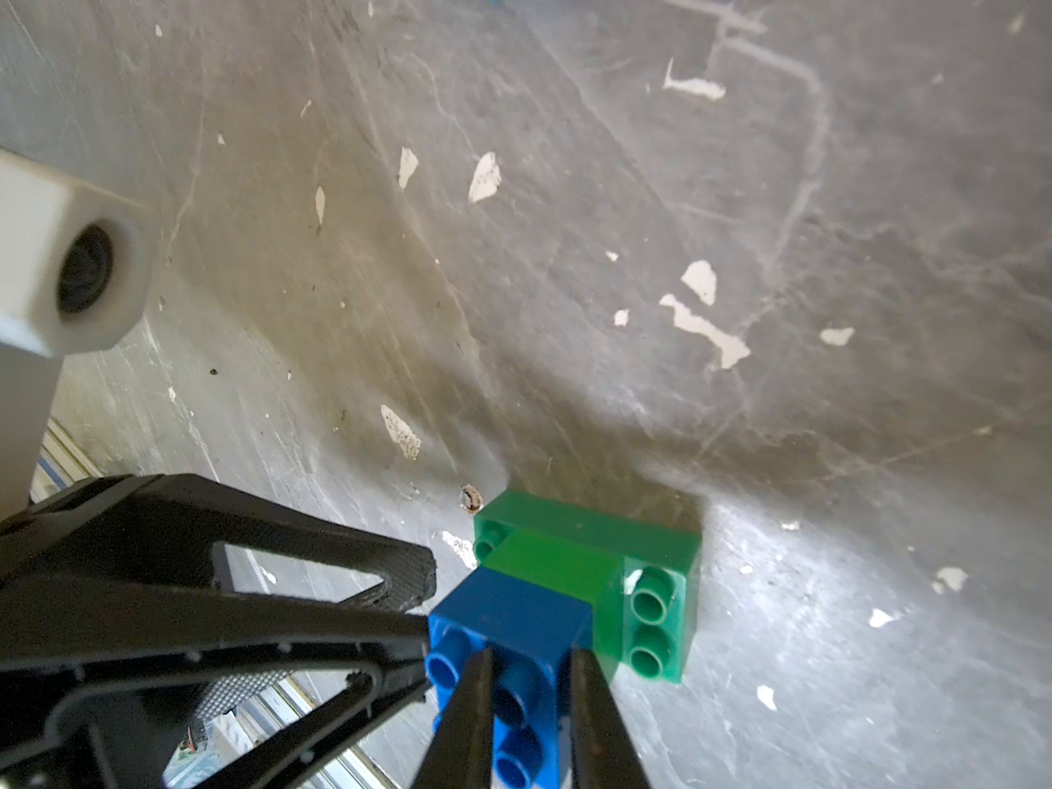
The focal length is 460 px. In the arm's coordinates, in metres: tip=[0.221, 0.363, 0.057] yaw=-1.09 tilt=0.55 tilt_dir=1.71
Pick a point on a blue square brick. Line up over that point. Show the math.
Blue square brick: pixel (513, 617)
Where the gripper would land: (526, 676)
Error right in the picture ≈ -0.006 m
Error up in the picture ≈ 0.009 m
Picture right, in the arm's axes = (cos(yaw), sin(yaw)) = (cos(-1.09), sin(-1.09)) = (0.462, -0.887)
Picture up, in the arm's axes = (-sin(yaw), cos(yaw)) = (0.887, 0.462)
Move = error right × picture right + error up × picture up = -0.006 × (0.462, -0.887) + 0.009 × (0.887, 0.462) = (0.005, 0.009) m
Target = tip + move = (0.221, 0.363) + (0.005, 0.009) = (0.226, 0.372) m
Length of the move = √(0.005² + 0.009²) = 0.010 m
Lined up before moving (within 0.02 m)? 0.010 < 0.02, so yes
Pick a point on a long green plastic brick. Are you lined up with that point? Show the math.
Long green plastic brick: pixel (653, 562)
Where the gripper would land: (526, 676)
Error right in the picture ≈ 0.015 m
Error up in the picture ≈ 0.010 m
Picture right, in the arm's axes = (cos(yaw), sin(yaw)) = (cos(-1.09), sin(-1.09)) = (0.462, -0.887)
Picture up, in the arm's axes = (-sin(yaw), cos(yaw)) = (0.887, 0.462)
Move = error right × picture right + error up × picture up = 0.015 × (0.462, -0.887) + 0.010 × (0.887, 0.462) = (0.016, -0.009) m
Target = tip + move = (0.221, 0.363) + (0.016, -0.009) = (0.237, 0.354) m
Length of the move = √(0.016² + (-0.009)²) = 0.018 m
Lined up (within 0.02 m)? 0.018 < 0.02, so yes
